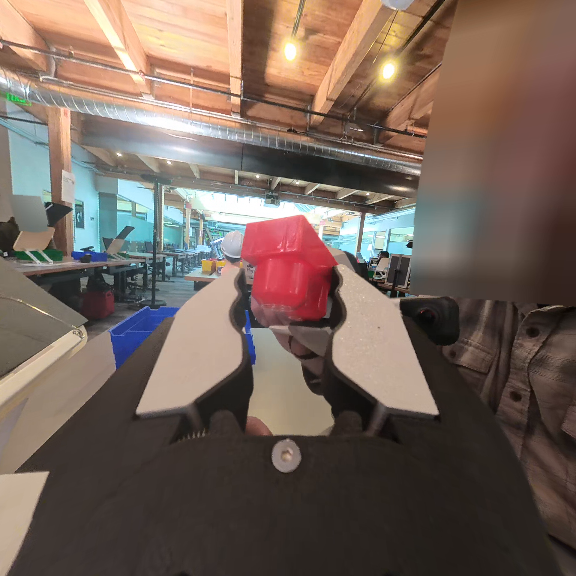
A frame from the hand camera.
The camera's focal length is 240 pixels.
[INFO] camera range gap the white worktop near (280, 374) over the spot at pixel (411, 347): 0.49 metres.
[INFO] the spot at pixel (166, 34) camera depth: 2.87 metres.
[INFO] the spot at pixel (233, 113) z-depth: 3.76 metres.
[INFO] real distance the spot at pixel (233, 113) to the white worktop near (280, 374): 4.40 metres.
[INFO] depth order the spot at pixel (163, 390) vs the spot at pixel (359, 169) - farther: The spot at pixel (359, 169).
